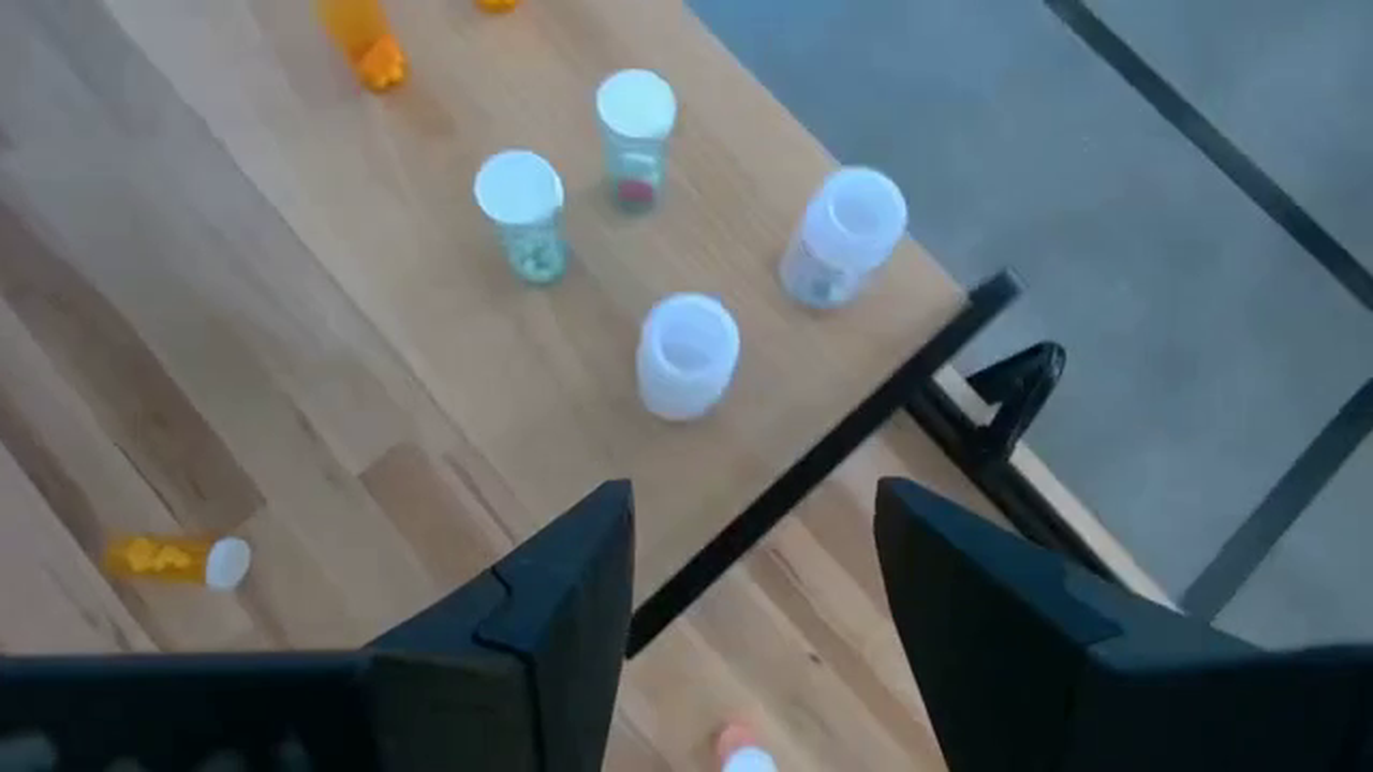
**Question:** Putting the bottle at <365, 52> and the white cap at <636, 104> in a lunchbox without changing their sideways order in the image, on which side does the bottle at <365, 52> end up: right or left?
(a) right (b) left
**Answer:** (b)

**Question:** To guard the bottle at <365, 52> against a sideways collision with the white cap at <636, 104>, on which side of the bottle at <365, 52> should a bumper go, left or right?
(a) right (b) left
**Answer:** (a)

